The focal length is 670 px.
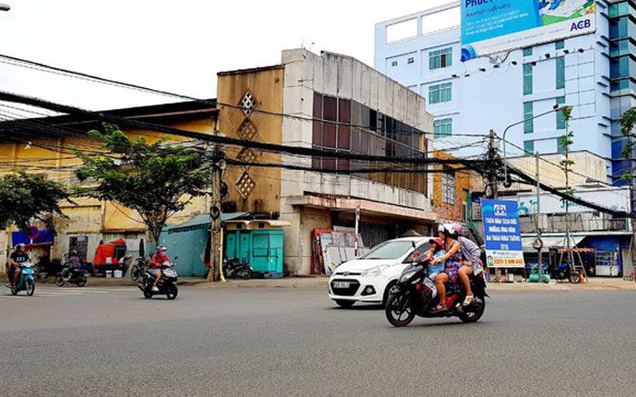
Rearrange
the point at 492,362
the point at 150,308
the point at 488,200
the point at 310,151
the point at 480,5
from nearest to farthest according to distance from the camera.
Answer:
the point at 492,362 < the point at 150,308 < the point at 310,151 < the point at 488,200 < the point at 480,5

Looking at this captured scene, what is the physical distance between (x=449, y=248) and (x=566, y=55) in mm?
55704

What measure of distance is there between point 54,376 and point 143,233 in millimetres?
28491

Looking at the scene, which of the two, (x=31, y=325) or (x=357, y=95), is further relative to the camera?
(x=357, y=95)

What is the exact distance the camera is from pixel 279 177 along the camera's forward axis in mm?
29991

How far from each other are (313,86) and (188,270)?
10257 millimetres

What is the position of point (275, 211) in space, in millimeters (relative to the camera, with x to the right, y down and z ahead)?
(-1885, 567, 29961)

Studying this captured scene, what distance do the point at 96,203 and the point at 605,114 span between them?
45.7 m

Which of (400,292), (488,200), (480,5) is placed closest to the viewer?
(400,292)

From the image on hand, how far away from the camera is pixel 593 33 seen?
52.5 meters

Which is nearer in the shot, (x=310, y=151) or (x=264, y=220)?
(x=310, y=151)

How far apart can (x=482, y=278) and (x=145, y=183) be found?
61.4 feet

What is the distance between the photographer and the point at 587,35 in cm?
5833

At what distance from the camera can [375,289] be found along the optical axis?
13.2 metres

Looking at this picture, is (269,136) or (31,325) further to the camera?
(269,136)

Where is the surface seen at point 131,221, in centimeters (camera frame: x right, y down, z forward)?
(-954, 116, 3435)

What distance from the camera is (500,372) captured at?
6.13m

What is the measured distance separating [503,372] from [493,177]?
896 inches

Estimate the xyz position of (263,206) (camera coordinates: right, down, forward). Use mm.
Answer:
(-2488, 370, 30401)

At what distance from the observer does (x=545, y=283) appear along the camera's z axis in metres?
28.5

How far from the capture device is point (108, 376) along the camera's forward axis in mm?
5942

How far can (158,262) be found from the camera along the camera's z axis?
1764 centimetres

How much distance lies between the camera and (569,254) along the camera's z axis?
33.7m
